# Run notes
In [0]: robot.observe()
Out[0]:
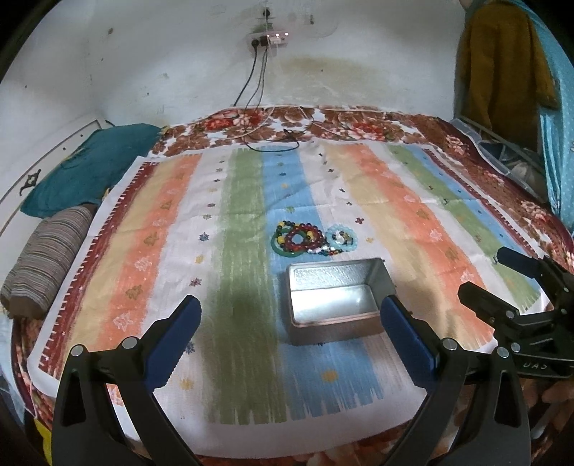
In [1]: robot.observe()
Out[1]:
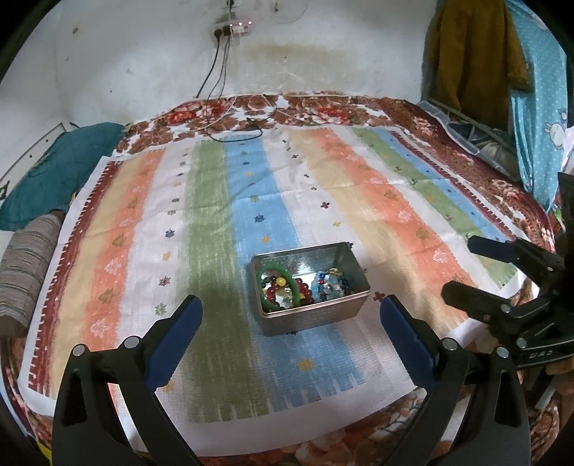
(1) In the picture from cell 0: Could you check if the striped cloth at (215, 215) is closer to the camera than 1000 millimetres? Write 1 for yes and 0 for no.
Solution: 1
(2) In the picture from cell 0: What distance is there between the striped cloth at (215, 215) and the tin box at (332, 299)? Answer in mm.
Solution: ~319 millimetres
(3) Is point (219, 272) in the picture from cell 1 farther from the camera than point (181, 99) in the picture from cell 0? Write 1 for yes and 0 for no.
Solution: 0
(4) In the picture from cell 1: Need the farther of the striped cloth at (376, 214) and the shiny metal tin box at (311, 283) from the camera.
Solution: The striped cloth
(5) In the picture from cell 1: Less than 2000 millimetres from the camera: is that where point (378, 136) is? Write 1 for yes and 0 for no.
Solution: 1
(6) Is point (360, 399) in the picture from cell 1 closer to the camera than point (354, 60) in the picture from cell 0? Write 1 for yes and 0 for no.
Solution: 1
